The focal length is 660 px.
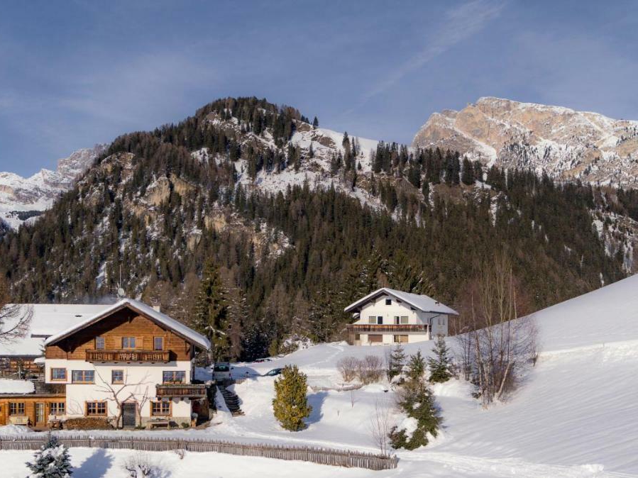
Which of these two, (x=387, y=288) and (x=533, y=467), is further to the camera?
(x=387, y=288)

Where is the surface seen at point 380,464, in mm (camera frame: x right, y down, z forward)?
(3011, 11082, 32595)

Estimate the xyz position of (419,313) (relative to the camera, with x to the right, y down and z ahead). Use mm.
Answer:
(11940, 8899, 79884)

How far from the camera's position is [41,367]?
187 ft

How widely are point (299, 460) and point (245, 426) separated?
1001 centimetres

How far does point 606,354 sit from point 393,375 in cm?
1699

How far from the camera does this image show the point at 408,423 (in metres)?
38.1

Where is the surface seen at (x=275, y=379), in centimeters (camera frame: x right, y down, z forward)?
(-358, 1140, 5360)

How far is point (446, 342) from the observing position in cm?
6422

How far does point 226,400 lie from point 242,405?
1.62 meters

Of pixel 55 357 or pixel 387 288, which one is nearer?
pixel 55 357

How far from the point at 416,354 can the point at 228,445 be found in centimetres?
2831

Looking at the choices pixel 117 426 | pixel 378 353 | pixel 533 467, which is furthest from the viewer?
pixel 378 353

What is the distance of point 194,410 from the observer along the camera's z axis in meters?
46.1

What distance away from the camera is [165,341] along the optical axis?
1823 inches

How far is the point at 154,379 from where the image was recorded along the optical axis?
4545 cm

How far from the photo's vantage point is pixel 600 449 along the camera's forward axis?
28438 mm

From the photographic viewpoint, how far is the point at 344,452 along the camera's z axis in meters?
34.0

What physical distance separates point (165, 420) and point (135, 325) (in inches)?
275

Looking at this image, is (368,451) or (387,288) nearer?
(368,451)

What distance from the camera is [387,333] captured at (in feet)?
262

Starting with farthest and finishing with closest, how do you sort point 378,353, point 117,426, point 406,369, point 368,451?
point 378,353
point 406,369
point 117,426
point 368,451

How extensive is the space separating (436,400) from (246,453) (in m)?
15.8
